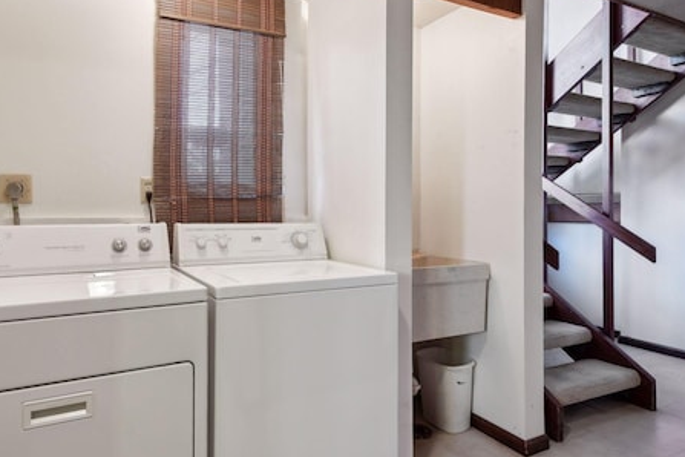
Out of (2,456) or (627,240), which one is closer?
(2,456)

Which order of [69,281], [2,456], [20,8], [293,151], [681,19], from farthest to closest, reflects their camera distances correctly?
[681,19], [293,151], [20,8], [69,281], [2,456]

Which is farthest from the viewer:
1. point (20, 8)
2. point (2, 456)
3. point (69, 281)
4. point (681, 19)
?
point (681, 19)

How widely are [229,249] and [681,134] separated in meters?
3.44

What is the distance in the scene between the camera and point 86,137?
1838mm

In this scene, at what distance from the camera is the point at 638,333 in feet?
12.3

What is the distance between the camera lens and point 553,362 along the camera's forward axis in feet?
9.26

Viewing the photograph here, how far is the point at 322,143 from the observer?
7.09 ft

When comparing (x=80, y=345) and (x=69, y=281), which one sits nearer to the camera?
(x=80, y=345)

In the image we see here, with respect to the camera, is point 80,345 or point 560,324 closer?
point 80,345

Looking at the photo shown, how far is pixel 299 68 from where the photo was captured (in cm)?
231

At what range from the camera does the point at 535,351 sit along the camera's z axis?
211 cm

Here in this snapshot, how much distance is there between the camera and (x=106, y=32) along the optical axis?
187 cm

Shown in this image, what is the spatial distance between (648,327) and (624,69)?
77.2 inches

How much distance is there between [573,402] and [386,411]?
4.34 ft

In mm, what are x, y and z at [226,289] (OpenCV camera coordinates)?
(-333, 172, 1259)

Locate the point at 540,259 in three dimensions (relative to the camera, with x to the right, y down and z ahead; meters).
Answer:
(0.89, 0.14, 2.12)

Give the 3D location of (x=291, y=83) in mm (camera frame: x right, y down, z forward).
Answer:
(-264, -734, 2293)

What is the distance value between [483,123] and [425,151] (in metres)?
0.45

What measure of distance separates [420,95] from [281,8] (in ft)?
3.03

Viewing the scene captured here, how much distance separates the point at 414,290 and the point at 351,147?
683mm

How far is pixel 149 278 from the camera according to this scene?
1.47m

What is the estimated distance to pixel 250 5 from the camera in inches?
84.8
